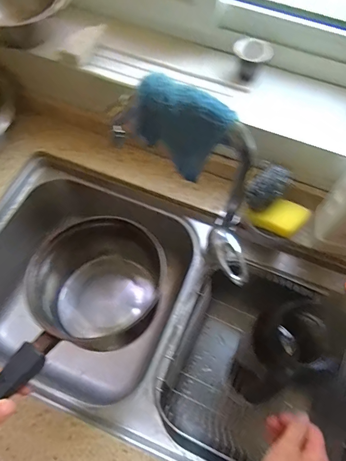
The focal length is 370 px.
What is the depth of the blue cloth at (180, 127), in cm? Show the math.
Opposite edges: (138, 85), (221, 142)
Actual size: about 13.3 cm
Apparent size = sqrt((221 - 138)^2 + (142 - 85)^2) = 101 px
Distance = focal length * actual size / apparent size = 370 * 13.3 / 101 = 48.7 cm
